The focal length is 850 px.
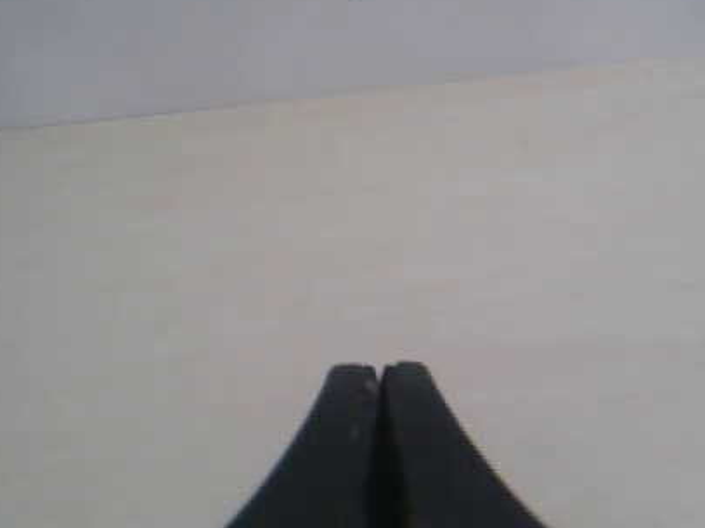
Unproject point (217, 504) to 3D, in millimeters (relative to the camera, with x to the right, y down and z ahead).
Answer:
(-54, 96, 356)

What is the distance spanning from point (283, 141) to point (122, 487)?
31.9 centimetres

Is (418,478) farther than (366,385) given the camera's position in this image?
No

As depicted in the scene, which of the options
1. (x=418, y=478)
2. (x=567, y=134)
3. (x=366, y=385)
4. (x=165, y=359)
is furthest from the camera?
(x=567, y=134)

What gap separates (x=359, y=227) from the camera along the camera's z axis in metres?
0.520

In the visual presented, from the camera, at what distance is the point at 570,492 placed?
0.350 meters

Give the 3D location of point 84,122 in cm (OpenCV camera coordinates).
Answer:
(-21.3, -11.3, 67.7)

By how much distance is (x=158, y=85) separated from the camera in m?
0.667

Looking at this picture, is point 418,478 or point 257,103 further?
point 257,103

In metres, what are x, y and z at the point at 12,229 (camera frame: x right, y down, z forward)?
(-0.212, -0.022, 0.543)

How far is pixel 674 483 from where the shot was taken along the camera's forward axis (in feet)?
1.150

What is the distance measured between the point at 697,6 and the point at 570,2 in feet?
0.359

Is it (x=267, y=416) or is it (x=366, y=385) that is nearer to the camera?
(x=366, y=385)

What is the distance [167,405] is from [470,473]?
0.332 m

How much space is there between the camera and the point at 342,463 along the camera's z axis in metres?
0.090

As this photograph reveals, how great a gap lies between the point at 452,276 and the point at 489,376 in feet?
0.267

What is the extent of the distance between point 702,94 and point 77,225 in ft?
1.546

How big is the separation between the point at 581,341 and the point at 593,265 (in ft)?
0.221

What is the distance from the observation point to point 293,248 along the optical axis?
0.505m

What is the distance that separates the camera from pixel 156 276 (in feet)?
1.609

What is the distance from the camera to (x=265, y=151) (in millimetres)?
613

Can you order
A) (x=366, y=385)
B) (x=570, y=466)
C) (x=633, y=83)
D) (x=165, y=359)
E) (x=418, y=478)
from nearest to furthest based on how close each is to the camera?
(x=418, y=478) → (x=366, y=385) → (x=570, y=466) → (x=165, y=359) → (x=633, y=83)

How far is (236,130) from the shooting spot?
2.112 ft
